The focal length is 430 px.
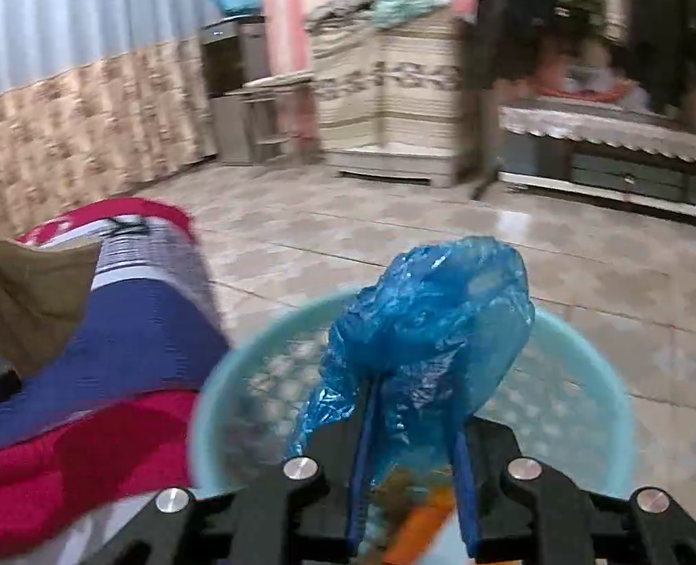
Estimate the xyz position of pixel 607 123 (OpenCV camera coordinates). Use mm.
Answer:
(1051, -667, 1434)

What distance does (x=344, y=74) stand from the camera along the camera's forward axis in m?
1.900

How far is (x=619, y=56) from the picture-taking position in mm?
1478

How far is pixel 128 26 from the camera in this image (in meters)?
2.150

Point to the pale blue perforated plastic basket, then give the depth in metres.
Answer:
[581,377], 0.241 metres

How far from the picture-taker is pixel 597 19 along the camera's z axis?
1218 millimetres

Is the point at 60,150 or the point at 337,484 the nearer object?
the point at 337,484

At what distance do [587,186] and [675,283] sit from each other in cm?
69.5

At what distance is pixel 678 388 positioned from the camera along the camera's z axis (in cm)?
73.0

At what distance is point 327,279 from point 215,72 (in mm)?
2105

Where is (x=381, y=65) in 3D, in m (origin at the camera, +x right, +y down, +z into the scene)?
(0.128, -0.995, 1.775)

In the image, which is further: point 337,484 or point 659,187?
point 659,187

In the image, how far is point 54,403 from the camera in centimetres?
24.8

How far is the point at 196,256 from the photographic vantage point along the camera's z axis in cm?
55.9

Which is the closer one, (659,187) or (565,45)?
(659,187)

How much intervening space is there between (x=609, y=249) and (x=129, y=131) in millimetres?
2814

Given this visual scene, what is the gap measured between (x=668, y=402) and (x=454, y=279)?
3.077ft

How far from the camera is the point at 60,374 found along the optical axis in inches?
10.90

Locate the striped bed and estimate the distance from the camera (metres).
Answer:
(118, 377), 0.270 metres
